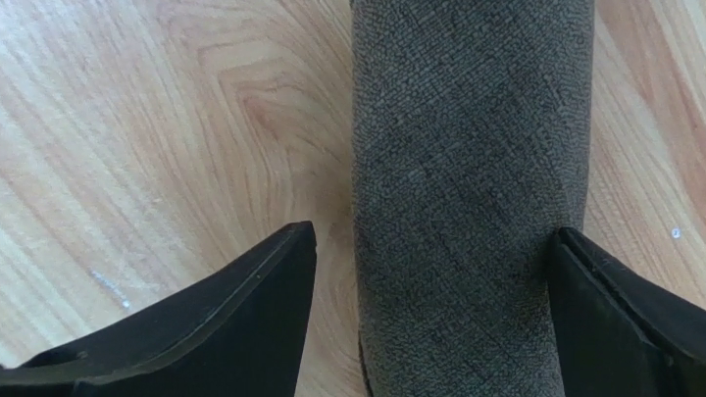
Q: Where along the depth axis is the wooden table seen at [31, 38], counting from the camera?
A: 0.142 m.
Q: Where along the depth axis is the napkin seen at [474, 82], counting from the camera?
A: 0.125 m.
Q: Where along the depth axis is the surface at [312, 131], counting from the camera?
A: 0.156 m.
